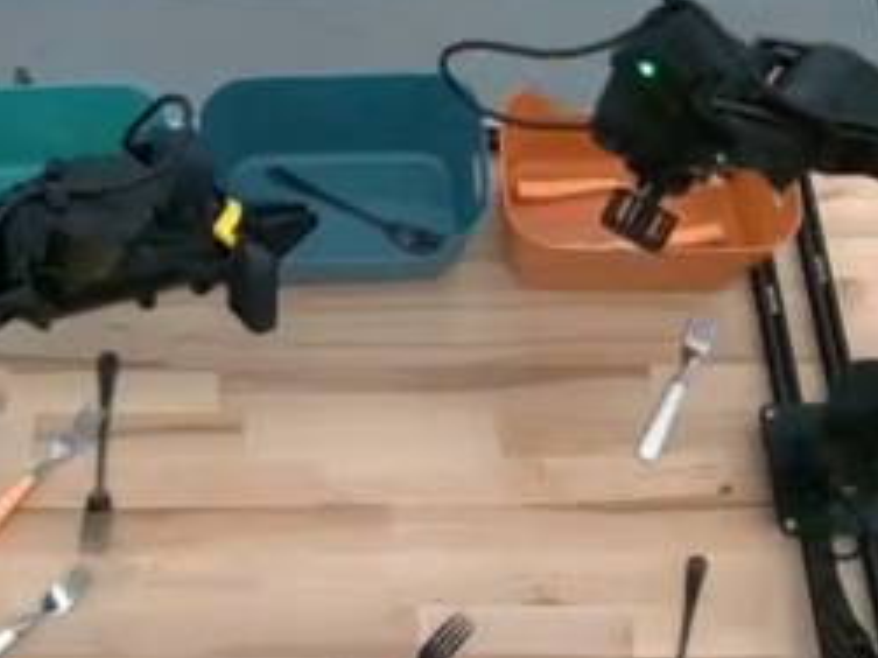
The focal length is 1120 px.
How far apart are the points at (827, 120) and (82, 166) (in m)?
0.464
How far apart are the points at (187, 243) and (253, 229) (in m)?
0.047
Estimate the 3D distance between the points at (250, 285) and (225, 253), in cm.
3.2
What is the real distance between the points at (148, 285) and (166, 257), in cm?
2.3
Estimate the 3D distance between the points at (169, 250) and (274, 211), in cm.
10.4
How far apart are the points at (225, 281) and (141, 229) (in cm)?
6.7
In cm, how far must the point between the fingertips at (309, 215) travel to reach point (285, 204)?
2.0
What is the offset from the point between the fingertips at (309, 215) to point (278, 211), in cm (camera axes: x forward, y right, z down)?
-0.4, -2.3, -0.2
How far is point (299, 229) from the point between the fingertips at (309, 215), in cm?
2.5
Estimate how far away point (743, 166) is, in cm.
78.1
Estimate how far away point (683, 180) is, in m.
0.901
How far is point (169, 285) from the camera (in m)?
0.773
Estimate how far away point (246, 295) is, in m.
0.725
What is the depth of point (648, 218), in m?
0.886
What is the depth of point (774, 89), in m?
0.720
